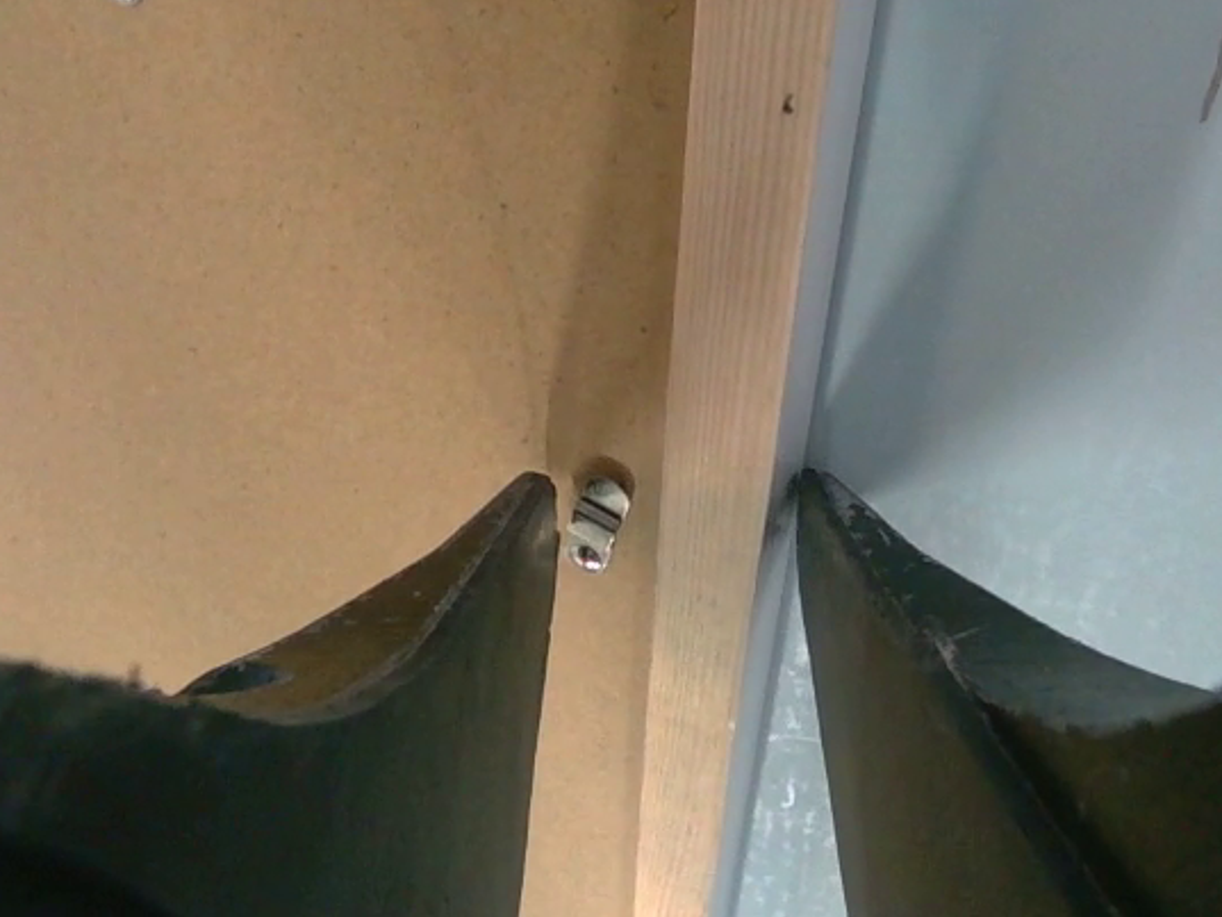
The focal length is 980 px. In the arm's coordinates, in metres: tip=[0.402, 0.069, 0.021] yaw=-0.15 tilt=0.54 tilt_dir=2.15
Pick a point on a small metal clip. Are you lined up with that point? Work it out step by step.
Small metal clip: at (601, 510)
Going straight down, the gripper lands at: (675, 491)
Error right in the image ≈ -0.013 m
Error up in the image ≈ -0.008 m
Image right, in the arm's axes = (cos(yaw), sin(yaw)) = (cos(-0.15), sin(-0.15)) = (0.989, -0.149)
Image up, in the arm's axes = (-sin(yaw), cos(yaw)) = (0.149, 0.989)
Move = error right × image right + error up × image up = -0.013 × (0.989, -0.149) + (-0.008) × (0.149, 0.989) = (-0.014, -0.006) m
Goal = tip + move = (0.402, 0.069) + (-0.014, -0.006) = (0.388, 0.063) m
Length of the move = √((-0.014)² + (-0.006)²) = 0.015 m
Lined up (within 0.02 m)? 0.015 < 0.02, so yes
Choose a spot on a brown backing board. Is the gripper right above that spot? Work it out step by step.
Brown backing board: at (192, 271)
Going straight down, the gripper lands at: (675, 491)
Error right in the image ≈ -0.088 m
Error up in the image ≈ 0.024 m
Image right, in the arm's axes = (cos(yaw), sin(yaw)) = (cos(-0.15), sin(-0.15)) = (0.989, -0.149)
Image up, in the arm's axes = (-sin(yaw), cos(yaw)) = (0.149, 0.989)
Move = error right × image right + error up × image up = -0.088 × (0.989, -0.149) + 0.024 × (0.149, 0.989) = (-0.083, 0.037) m
Goal = tip + move = (0.402, 0.069) + (-0.083, 0.037) = (0.319, 0.106) m
Length of the move = √((-0.083)² + 0.037²) = 0.091 m
Lined up (within 0.02 m)? 0.091 ≥ 0.02, so no
